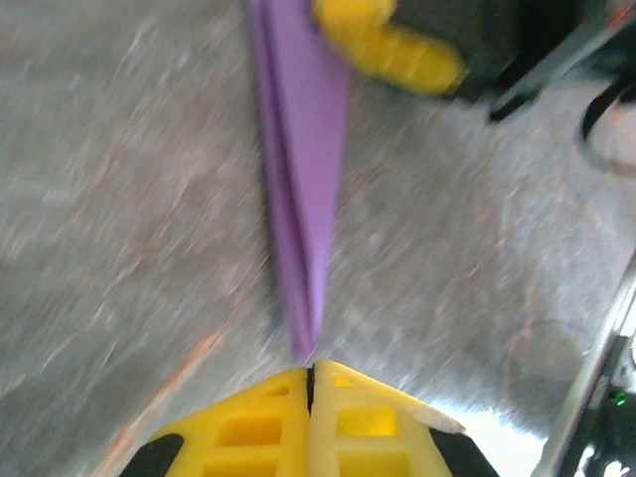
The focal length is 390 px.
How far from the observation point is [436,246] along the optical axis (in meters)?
0.206

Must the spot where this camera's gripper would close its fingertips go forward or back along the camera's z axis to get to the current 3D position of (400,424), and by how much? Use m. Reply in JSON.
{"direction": "back", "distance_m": 0.028}

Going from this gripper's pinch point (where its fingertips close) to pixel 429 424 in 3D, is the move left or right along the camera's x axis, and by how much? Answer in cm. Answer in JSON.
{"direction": "right", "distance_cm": 1.8}

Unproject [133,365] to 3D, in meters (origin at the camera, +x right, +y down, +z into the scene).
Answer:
(-0.050, 0.035, 0.108)

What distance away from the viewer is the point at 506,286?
0.252 metres

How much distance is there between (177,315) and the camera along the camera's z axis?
117 millimetres

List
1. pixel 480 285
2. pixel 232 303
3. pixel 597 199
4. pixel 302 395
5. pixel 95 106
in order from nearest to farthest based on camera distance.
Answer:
pixel 302 395, pixel 95 106, pixel 232 303, pixel 480 285, pixel 597 199

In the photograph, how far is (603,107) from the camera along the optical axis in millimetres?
159

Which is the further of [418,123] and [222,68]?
[418,123]

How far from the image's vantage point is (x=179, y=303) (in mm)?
118

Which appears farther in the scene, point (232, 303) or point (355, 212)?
point (355, 212)

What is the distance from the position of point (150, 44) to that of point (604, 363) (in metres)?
0.441

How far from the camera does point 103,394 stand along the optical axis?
10.3 cm

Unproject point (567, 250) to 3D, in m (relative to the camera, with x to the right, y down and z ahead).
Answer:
(0.216, 0.010, 0.329)

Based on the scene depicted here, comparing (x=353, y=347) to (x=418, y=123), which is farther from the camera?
(x=418, y=123)

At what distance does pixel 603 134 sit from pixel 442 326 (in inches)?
15.17

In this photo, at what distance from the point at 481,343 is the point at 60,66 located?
232mm

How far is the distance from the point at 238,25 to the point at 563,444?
0.347m

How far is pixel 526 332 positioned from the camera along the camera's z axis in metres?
0.265

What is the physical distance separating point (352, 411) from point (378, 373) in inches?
4.11

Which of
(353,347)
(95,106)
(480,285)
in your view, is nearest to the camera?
(95,106)

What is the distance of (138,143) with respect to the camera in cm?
11.5

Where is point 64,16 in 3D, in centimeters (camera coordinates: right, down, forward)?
(-6.8, -6.1, 10.5)

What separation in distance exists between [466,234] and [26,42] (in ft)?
0.696

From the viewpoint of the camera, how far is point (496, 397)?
0.232 meters

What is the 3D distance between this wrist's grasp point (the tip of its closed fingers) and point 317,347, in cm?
5.7

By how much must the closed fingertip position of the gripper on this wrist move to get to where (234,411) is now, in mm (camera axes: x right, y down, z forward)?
(-16, -3, -23)
